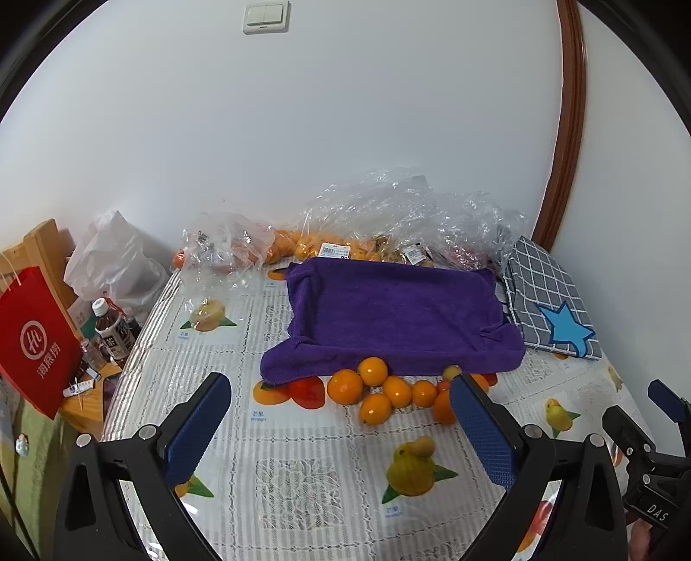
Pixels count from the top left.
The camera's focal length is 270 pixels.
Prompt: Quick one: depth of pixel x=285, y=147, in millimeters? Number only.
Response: 472

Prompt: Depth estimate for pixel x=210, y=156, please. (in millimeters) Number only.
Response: 454

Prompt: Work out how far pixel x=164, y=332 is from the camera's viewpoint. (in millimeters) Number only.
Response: 330

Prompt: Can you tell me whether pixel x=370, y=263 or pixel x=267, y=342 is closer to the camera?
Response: pixel x=267, y=342

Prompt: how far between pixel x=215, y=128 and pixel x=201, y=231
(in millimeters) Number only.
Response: 235

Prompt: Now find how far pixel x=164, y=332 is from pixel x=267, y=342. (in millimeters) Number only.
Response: 165

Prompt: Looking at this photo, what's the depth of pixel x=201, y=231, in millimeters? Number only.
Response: 408

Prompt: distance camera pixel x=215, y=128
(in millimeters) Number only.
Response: 420

